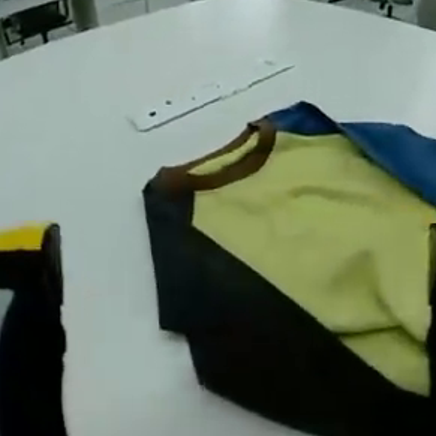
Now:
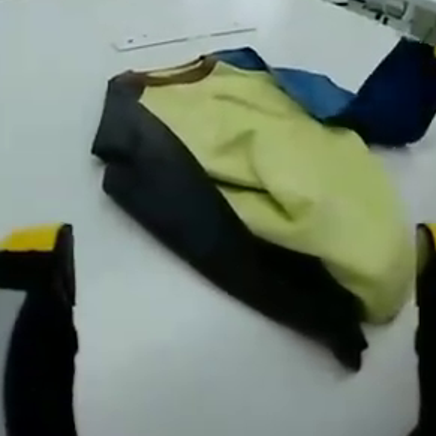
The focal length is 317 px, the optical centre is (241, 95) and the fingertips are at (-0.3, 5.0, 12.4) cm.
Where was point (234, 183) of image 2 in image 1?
[361, 330]
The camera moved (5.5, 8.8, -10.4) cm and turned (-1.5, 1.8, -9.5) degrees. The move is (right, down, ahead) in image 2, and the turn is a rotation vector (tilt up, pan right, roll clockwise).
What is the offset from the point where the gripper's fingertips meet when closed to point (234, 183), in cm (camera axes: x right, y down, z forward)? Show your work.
In image 1: (361, 330)
Lens distortion: too large to triangulate
Depth ~ 26.3 cm
Right of the camera ~ -0.6 cm
Down from the camera ~ 7.5 cm
From the fingertips = (right, down, depth) - fingertips = (-0.6, 7.5, 26.3) - (-0.3, 5.0, 12.4) = (-0.3, 2.5, 13.9) cm
If I closed now, would that point be between the fingertips? no
